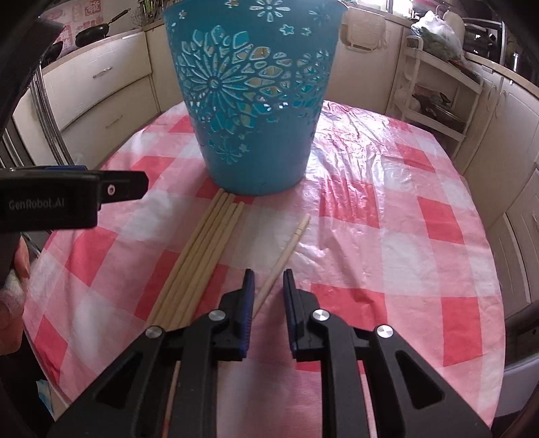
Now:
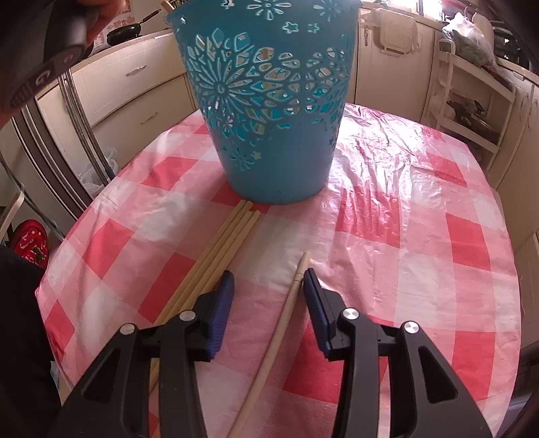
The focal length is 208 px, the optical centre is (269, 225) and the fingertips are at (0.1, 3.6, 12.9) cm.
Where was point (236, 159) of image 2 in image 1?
[223, 153]
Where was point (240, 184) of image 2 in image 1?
[224, 178]
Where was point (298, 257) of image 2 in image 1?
[288, 243]
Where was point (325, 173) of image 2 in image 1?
[304, 164]
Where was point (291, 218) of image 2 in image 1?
[276, 207]
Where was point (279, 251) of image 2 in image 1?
[269, 238]
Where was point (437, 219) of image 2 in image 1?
[410, 202]
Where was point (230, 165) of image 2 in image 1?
[216, 160]
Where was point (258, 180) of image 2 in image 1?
[243, 173]
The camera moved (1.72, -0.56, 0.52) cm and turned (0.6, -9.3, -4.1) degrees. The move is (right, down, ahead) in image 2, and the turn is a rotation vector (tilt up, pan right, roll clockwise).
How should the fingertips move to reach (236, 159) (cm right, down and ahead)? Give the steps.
Same point in image 1: (223, 153)
Lens distortion: small
With the camera's turn undone = (223, 153) rotated by (-0.6, 9.3, 4.1) degrees = (263, 155)
Disparity in x = 263 − 236 = 27 px
Pixels from centre = 263 − 269 = -6 px
Depth = (focal length × move right − pixels from centre × move ahead) / disparity = (208 × 1.72 − (-6) × 0.52) / 27 = (357.76 − (-3.12)) / 27 = 360.88 / 27 = 13.4 cm
Right of the camera ≈ -2.2 cm
Down from the camera ≈ -4.4 cm
Offset = (right, down, depth) − fingertips = (-2.2, -4.4, 13.4) − (0.1, 3.6, 12.9) = (-2.3, -8.0, 0.5) cm
Between the fingers? no
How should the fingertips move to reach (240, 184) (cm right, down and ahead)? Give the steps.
Same point in image 1: (224, 178)
Lens distortion: small
With the camera's turn undone = (224, 178) rotated by (-0.6, 9.3, 4.1) degrees = (262, 179)
Disparity in x = 262 − 240 = 22 px
Pixels from centre = 262 − 269 = -7 px
Depth = (focal length × move right − pixels from centre × move ahead) / disparity = (208 × 1.72 − (-7) × 0.52) / 22 = (357.76 − (-3.64)) / 22 = 361.4 / 22 = 16.4 cm
Right of the camera = (x − centre x) × depth / focal length = (240 − 269) × 16.4 / 208 = -2.3 cm
Down from the camera = (y − centre y) × depth / focal length = (184 − 225) × 16.4 / 208 = -3.2 cm
Offset = (right, down, depth) − fingertips = (-2.3, -3.2, 16.4) − (0.1, 3.6, 12.9) = (-2.4, -6.8, 3.5) cm
Between the fingers? no
